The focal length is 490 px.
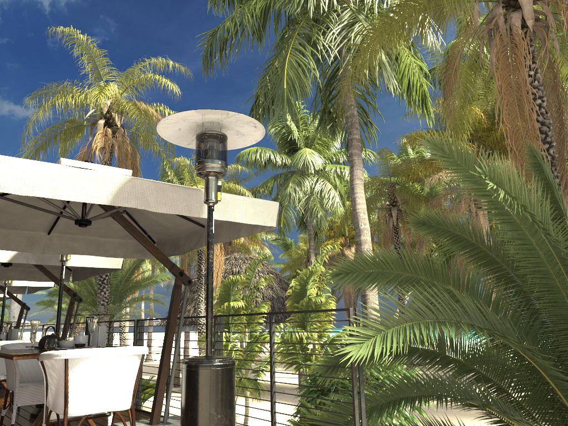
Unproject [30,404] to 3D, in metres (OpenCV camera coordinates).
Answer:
(-2.08, 1.65, 4.04)

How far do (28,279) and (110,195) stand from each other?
5.82 meters

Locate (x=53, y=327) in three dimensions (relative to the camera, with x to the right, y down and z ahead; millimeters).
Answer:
(-1800, 968, 3842)

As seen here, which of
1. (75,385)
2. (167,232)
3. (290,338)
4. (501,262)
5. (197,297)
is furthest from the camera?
(197,297)

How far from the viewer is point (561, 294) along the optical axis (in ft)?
13.6

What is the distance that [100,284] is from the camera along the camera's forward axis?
1695 cm

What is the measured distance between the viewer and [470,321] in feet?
11.4

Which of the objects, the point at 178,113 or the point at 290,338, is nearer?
the point at 178,113

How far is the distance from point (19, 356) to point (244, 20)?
36.1 ft

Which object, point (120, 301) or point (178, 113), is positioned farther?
point (120, 301)

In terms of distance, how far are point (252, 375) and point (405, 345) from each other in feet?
64.5

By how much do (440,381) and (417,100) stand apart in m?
11.0

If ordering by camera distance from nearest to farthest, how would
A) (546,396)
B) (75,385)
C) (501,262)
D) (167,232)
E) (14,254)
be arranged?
(75,385) < (546,396) < (501,262) < (167,232) < (14,254)

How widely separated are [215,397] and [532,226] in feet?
10.2

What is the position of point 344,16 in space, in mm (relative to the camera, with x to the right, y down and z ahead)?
(1539, -4732, 12466)

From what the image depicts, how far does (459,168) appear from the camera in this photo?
4.41 metres

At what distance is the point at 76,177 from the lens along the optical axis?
10.0 feet

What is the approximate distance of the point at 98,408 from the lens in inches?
116

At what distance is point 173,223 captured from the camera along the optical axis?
5.07m

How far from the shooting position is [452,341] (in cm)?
470

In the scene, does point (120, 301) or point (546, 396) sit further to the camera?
point (120, 301)

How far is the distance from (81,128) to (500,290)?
17620 mm

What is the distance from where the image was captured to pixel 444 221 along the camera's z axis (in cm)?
545
